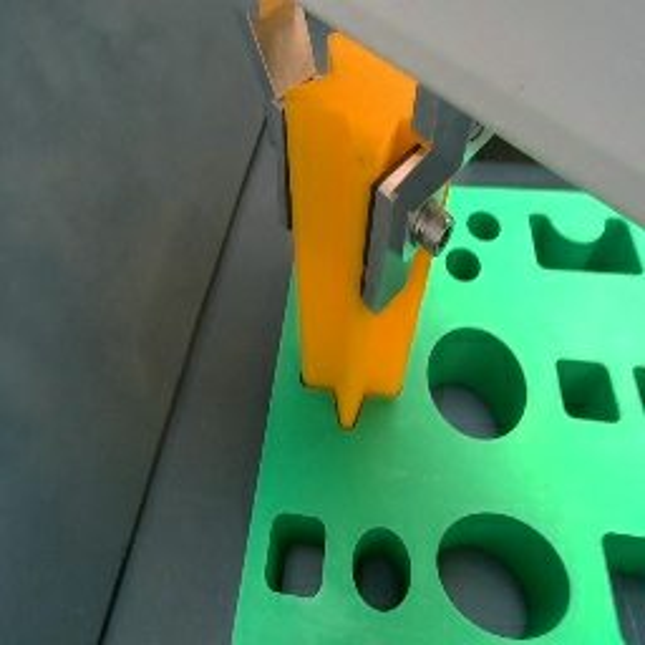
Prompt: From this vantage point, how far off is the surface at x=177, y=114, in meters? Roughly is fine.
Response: The surface at x=177, y=114 sits about 0.33 m away.

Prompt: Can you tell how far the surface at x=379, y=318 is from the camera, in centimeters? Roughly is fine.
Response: That's 17 cm.

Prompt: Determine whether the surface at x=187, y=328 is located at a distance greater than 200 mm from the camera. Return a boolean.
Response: true

